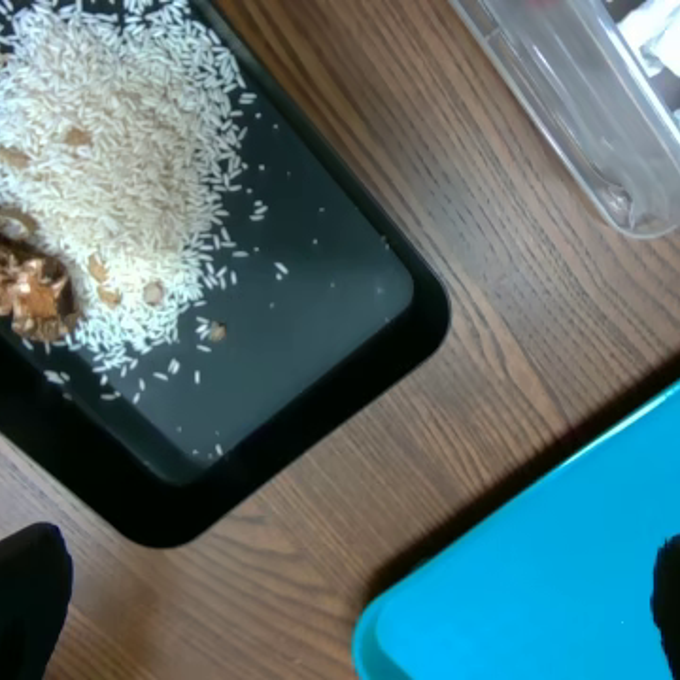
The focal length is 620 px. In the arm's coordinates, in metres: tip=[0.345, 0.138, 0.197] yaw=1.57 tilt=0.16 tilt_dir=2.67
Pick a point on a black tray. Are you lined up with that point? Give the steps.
Black tray: at (335, 329)
Where the gripper would land: (333, 280)
Error right in the image ≈ 0.000 m
Error up in the image ≈ -0.024 m
Image right, in the arm's axes = (cos(yaw), sin(yaw)) = (cos(1.57), sin(1.57)) = (0.001, 1.000)
Image up, in the arm's axes = (-sin(yaw), cos(yaw)) = (-1.000, 0.001)
Move = error right × image right + error up × image up = 0.000 × (0.001, 1.000) + (-0.024) × (-1.000, 0.001) = (0.024, 0.000) m
New position = tip + move = (0.345, 0.138) + (0.024, 0.000) = (0.369, 0.138) m
Distance to move = √(0.024² + 0.000²) = 0.024 m
Lined up (within 0.02 m)? 0.024 ≥ 0.02, so no
